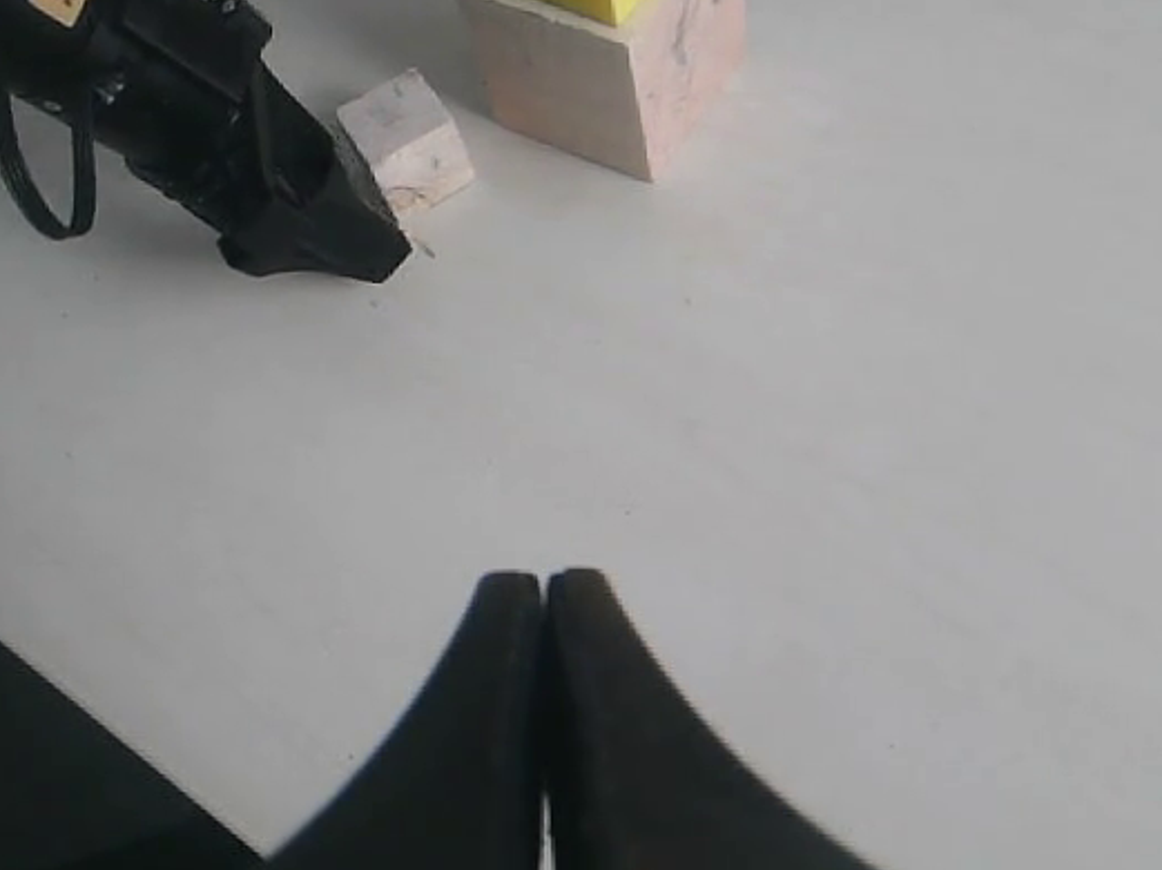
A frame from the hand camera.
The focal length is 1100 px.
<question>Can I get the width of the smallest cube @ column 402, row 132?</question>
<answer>4.2 cm.</answer>
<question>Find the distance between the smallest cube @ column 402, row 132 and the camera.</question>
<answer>45.6 cm.</answer>
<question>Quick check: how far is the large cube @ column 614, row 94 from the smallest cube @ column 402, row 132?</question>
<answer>9.4 cm.</answer>
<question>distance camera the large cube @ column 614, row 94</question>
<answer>41.6 cm.</answer>
